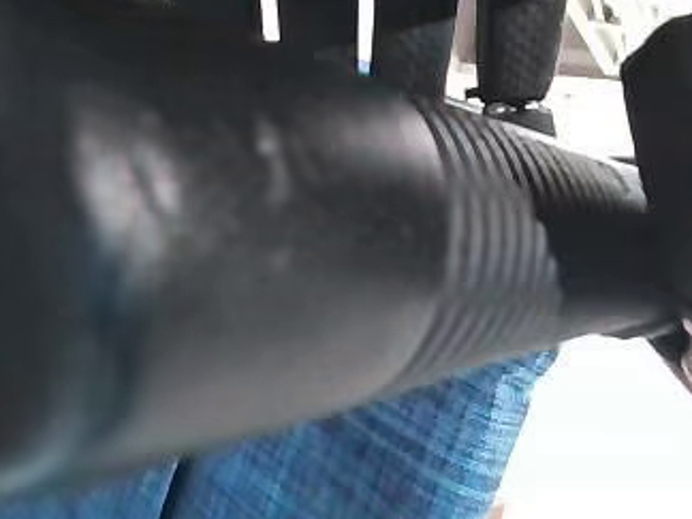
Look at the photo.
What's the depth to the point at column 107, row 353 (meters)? The depth is 0.047 m.
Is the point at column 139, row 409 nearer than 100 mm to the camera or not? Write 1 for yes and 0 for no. 1
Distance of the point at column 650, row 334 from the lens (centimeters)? About 8.5 cm.
